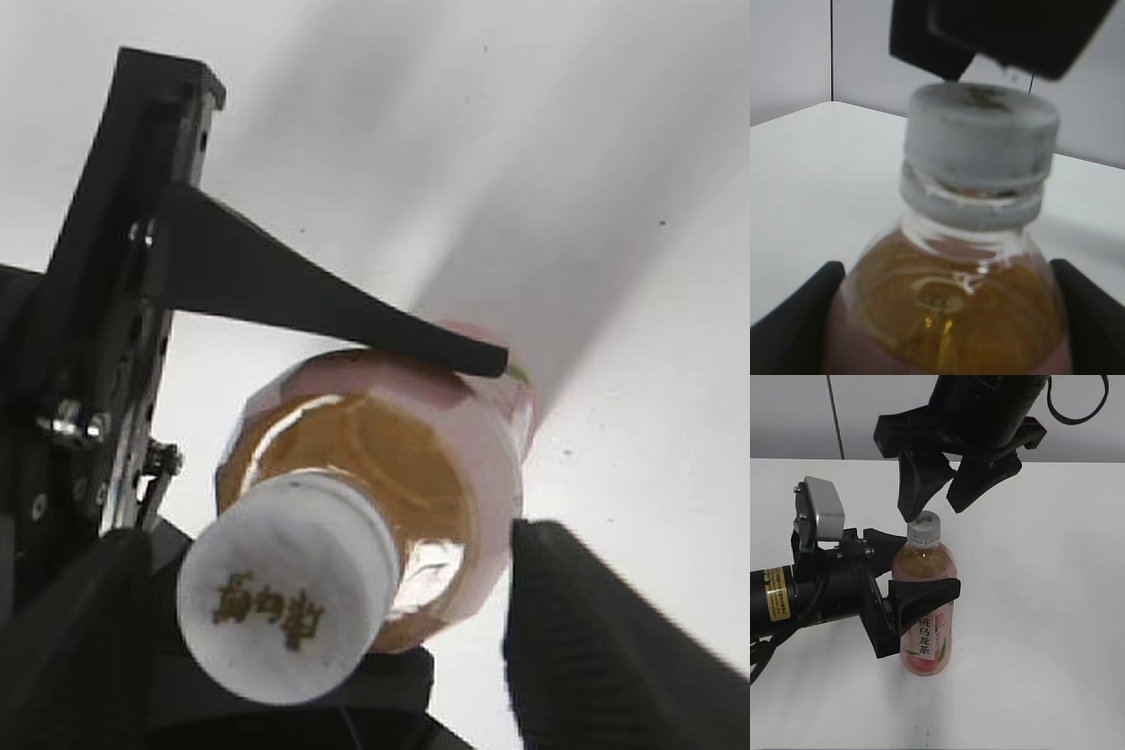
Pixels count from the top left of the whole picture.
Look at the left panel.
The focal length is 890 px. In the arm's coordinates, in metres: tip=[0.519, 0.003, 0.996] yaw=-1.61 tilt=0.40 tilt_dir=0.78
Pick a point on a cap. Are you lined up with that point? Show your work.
Cap: pixel (286, 584)
Where the gripper would land: (333, 590)
Gap right in the picture ≈ -0.006 m
Gap up in the picture ≈ 0.001 m
Picture right, in the arm's axes = (cos(yaw), sin(yaw)) = (cos(-1.61), sin(-1.61)) = (-0.039, -0.999)
Picture up, in the arm's axes = (-sin(yaw), cos(yaw)) = (0.999, -0.039)
Move = gap right × picture right + gap up × picture up = -0.006 × (-0.039, -0.999) + 0.001 × (0.999, -0.039) = (0.001, 0.006) m
Target = tip + move = (0.519, 0.003) + (0.001, 0.006) = (0.520, 0.009) m
Distance to move = √(0.001² + 0.006²) = 0.006 m
Lined up (within 0.02 m)? 0.006 < 0.02, so yes
